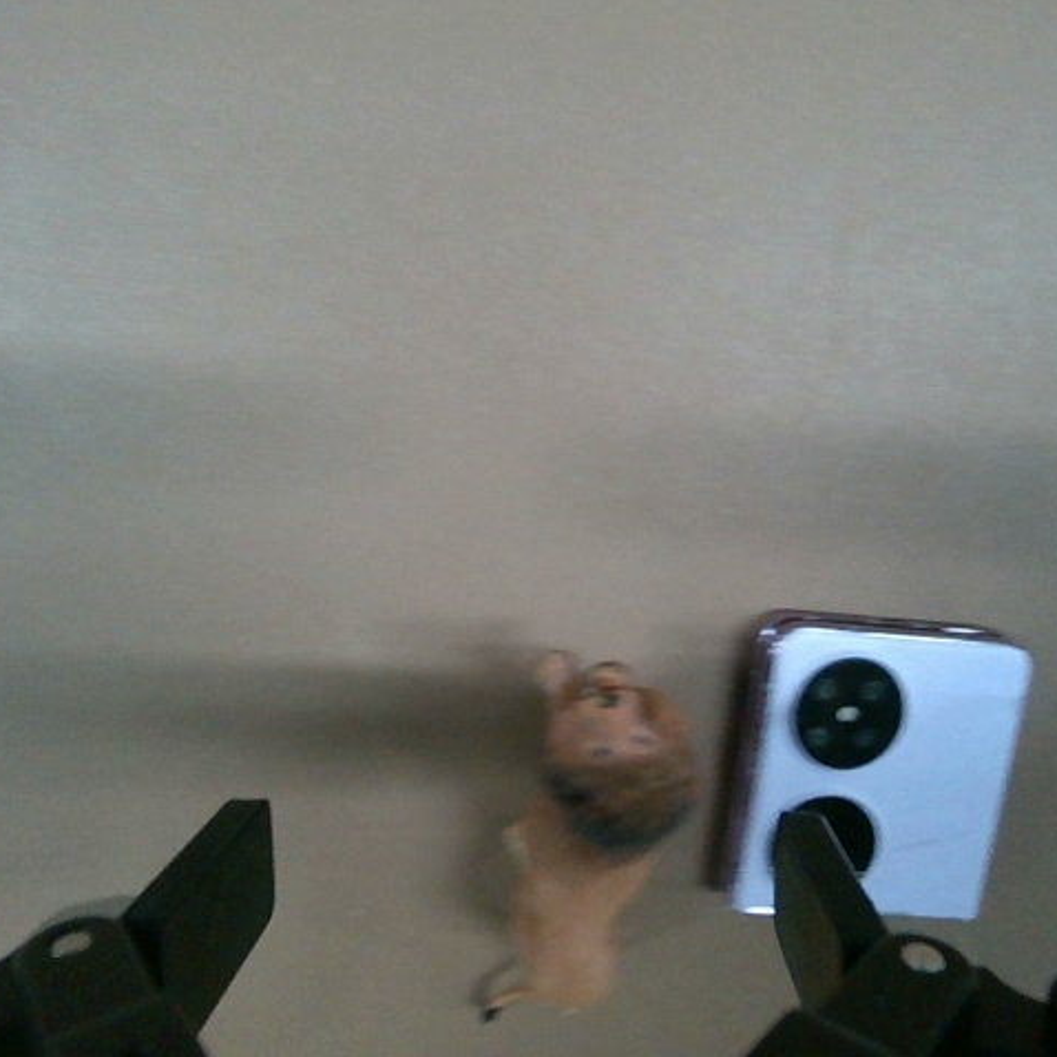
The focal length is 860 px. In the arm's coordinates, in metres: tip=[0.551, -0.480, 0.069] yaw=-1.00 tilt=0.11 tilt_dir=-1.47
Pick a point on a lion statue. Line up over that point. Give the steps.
Lion statue: pixel (589, 825)
Spot straight below the gripper: (515, 727)
Error right in the image ≈ 0.013 m
Error up in the image ≈ 0.002 m
Image right, in the arm's axes = (cos(yaw), sin(yaw)) = (cos(-1.00), sin(-1.00)) = (0.540, -0.841)
Image up, in the arm's axes = (-sin(yaw), cos(yaw)) = (0.841, 0.540)
Move = error right × image right + error up × image up = 0.013 × (0.540, -0.841) + 0.002 × (0.841, 0.540) = (0.009, -0.010) m
Goal = tip + move = (0.551, -0.480) + (0.009, -0.010) = (0.560, -0.490) m
Distance to move = √(0.009² + (-0.010)²) = 0.013 m
Lined up to begin with (within 0.02 m)? 0.013 < 0.02, so yes
